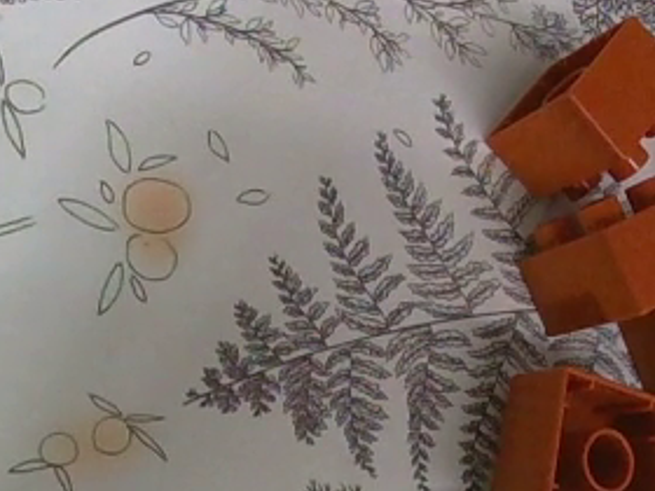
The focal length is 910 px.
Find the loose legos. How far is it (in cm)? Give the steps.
Pixel: (609, 263)
Edges: (609, 223), (647, 311)
Size in pixels = sqrt((647 - 609)^2 + (311 - 223)^2) = 96 px
Real size: about 1.9 cm
Distance = focal length * real size / size in pixels = 910 * 1.9 / 96 = 18.0 cm
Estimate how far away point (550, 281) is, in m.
0.20
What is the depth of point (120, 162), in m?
0.17
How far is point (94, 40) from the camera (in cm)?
17.4
